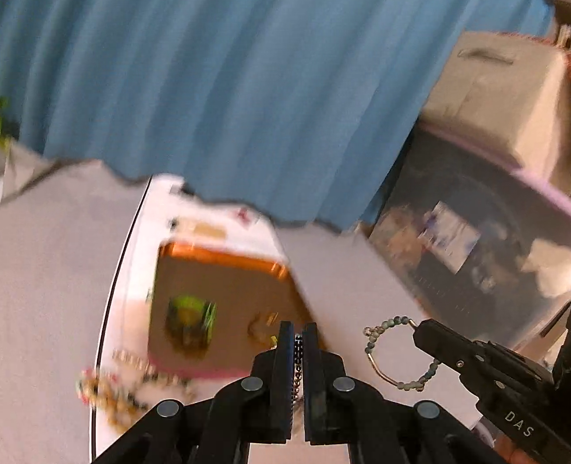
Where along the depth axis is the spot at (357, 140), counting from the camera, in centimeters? 67.4 cm
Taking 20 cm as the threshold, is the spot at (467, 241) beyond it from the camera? yep
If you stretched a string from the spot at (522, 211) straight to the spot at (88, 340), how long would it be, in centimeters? 76.6 cm
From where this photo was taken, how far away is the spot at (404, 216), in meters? 0.747 m
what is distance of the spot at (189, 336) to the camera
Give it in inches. 12.4 in
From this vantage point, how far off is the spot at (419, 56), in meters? 0.570 m
